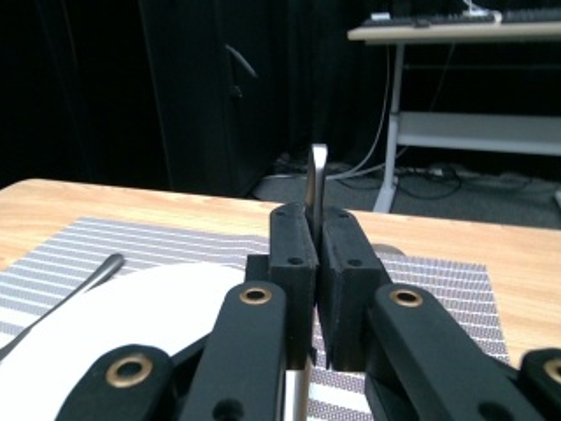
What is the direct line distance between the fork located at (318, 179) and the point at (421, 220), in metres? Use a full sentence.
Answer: The Euclidean distance from the fork located at (318, 179) to the point at (421, 220) measures 0.340 metres.
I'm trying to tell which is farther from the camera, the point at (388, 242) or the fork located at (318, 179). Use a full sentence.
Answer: Of the point at (388, 242) and the fork located at (318, 179), the more remote from the camera is the point at (388, 242).
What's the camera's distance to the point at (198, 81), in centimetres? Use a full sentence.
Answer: From the viewpoint of this photo, the point at (198, 81) is 142.2 centimetres away.
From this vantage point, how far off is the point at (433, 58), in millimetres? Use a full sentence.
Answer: Along the camera's viewing axis, the point at (433, 58) is 1647 millimetres out.
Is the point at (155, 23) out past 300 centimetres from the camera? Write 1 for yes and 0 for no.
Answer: 0
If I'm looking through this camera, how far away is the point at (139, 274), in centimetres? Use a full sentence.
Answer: Along the camera's viewing axis, the point at (139, 274) is 32.6 centimetres out.
